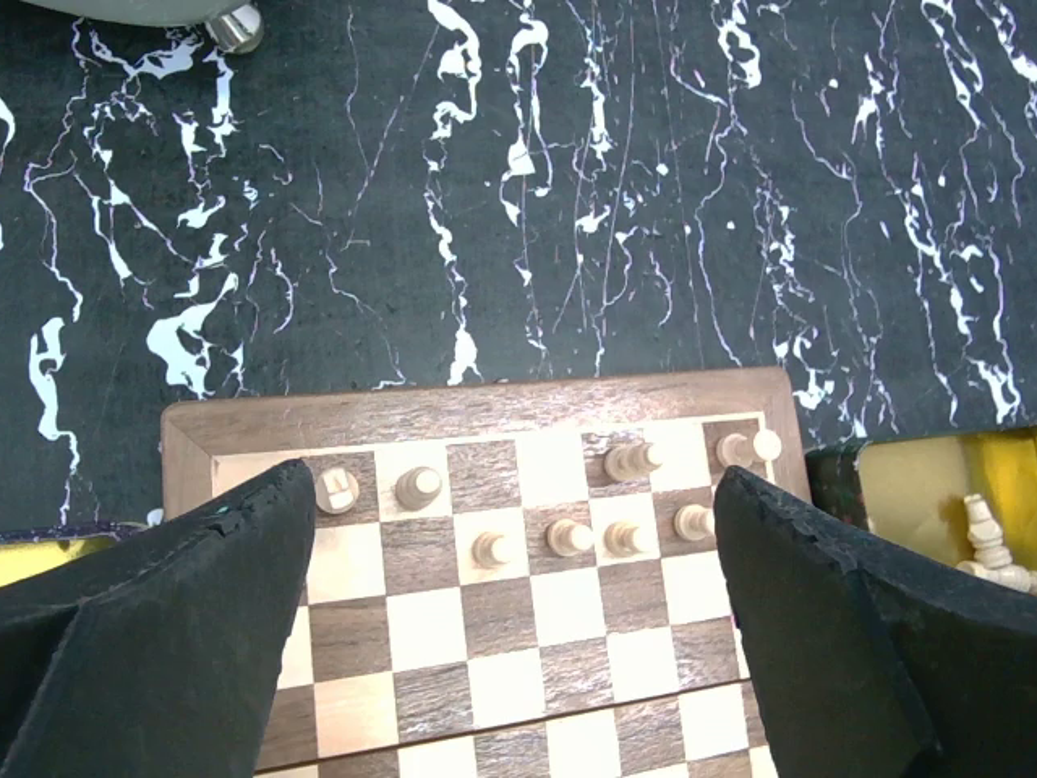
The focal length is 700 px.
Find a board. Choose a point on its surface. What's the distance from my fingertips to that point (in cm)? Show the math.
Where the fingertips would meet: at (512, 479), depth ≈ 14.9 cm
Board: at (443, 647), depth ≈ 28.7 cm
Ahead = object depth − fingertip depth = 28.7 − 14.9 = 13.8 cm
Right of the fingertips ≈ -3.1 cm
Down from the fingertips ≈ 8.5 cm
Distance = √(ahead² + right² + down²) = √(13.8² + (-3.1)² + 8.5²) = 16.5 cm
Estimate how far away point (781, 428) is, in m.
0.343
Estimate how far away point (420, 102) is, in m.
0.354
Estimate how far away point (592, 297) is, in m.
0.358
